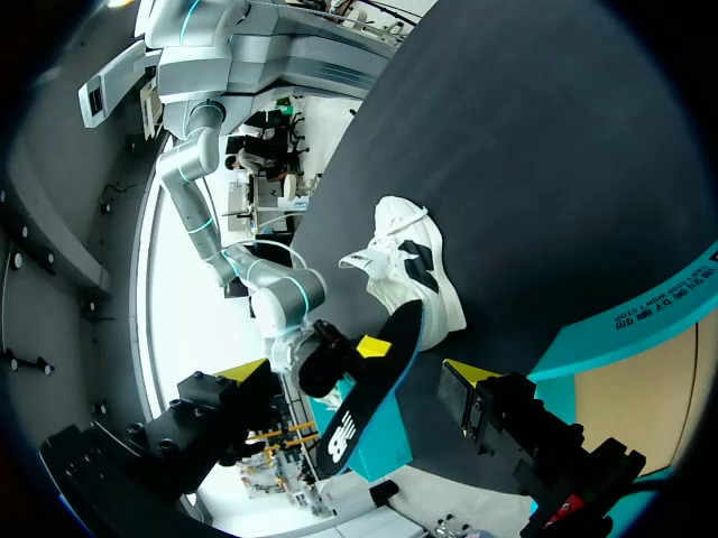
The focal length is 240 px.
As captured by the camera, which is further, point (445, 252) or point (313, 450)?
point (313, 450)

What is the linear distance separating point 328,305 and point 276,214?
2876mm

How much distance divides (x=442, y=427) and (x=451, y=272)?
1.072 feet

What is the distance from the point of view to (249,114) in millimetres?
641

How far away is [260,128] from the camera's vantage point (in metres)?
3.08

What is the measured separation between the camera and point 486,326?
0.32 m

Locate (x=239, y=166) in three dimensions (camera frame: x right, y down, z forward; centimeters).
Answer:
(-198.1, -183.6, 336.8)

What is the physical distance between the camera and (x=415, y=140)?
1.317 ft

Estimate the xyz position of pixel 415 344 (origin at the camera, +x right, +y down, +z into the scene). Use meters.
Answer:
(0.067, 0.080, 0.257)

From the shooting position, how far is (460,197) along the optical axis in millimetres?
339

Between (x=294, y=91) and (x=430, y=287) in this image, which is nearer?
(x=430, y=287)

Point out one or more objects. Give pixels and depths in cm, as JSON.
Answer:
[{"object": "sneaker", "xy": [410, 269], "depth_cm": 35.6}]

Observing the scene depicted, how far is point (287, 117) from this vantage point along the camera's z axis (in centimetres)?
352.7

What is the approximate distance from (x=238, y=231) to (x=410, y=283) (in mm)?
3635

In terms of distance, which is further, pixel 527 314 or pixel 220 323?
pixel 220 323

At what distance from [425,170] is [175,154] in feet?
2.02

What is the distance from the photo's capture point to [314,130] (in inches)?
115.77

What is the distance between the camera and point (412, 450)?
1.590 feet
